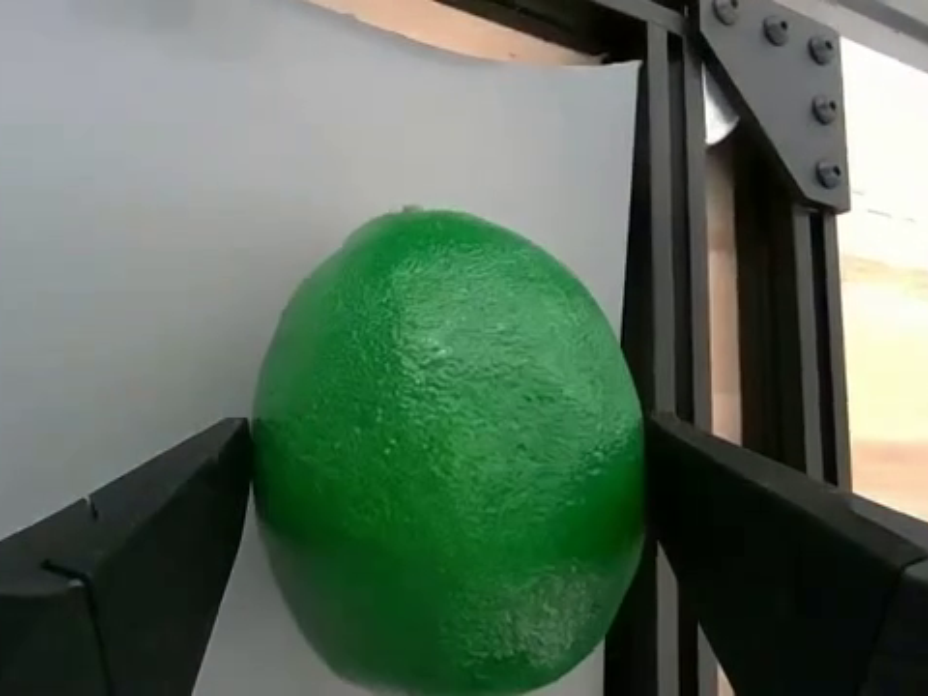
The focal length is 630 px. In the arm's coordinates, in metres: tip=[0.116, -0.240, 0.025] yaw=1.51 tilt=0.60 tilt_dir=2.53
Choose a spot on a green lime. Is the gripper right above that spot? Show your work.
Green lime: at (443, 455)
Where the gripper would land: (462, 447)
Gap right in the image ≈ -0.013 m
Gap up in the image ≈ -0.001 m
Image right, in the arm's axes = (cos(yaw), sin(yaw)) = (cos(1.51), sin(1.51)) = (0.061, 0.998)
Image up, in the arm's axes = (-sin(yaw), cos(yaw)) = (-0.998, 0.061)
Move = gap right × image right + gap up × image up = -0.013 × (0.061, 0.998) + (-0.001) × (-0.998, 0.061) = (0.000, -0.013) m
Goal = tip + move = (0.116, -0.240) + (0.000, -0.013) = (0.116, -0.253) m
Length of the move = √(0.000² + (-0.013)²) = 0.013 m
Lined up (within 0.02 m)? 0.013 < 0.02, so yes
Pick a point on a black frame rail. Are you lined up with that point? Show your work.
Black frame rail: at (754, 290)
Where the gripper would land: (462, 447)
Gap right in the image ≈ 0.131 m
Gap up in the image ≈ 0.049 m
Image right, in the arm's axes = (cos(yaw), sin(yaw)) = (cos(1.51), sin(1.51)) = (0.061, 0.998)
Image up, in the arm's axes = (-sin(yaw), cos(yaw)) = (-0.998, 0.061)
Move = gap right × image right + gap up × image up = 0.131 × (0.061, 0.998) + 0.049 × (-0.998, 0.061) = (-0.041, 0.134) m
Goal = tip + move = (0.116, -0.240) + (-0.041, 0.134) = (0.075, -0.106) m
Length of the move = √((-0.041)² + 0.134²) = 0.140 m
Lined up (within 0.02 m)? 0.140 ≥ 0.02, so no
